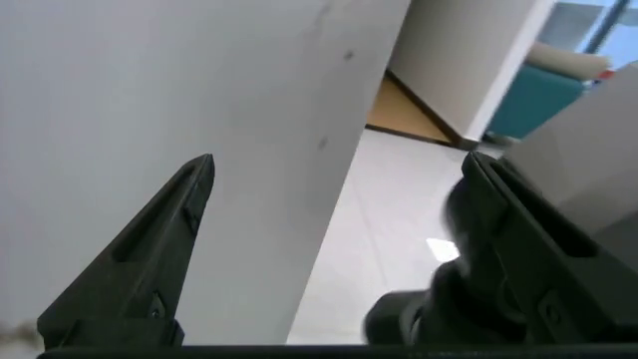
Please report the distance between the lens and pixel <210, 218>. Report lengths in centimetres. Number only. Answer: 40.6
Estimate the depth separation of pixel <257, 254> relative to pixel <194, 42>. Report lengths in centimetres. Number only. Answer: 15.5
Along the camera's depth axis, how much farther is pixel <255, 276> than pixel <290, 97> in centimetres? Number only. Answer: 12.8
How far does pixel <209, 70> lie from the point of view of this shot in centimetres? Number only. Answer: 32.0
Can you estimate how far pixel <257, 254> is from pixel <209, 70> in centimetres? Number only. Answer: 25.5
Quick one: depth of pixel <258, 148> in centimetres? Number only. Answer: 37.8
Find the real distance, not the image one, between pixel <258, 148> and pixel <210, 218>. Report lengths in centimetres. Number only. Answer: 11.1
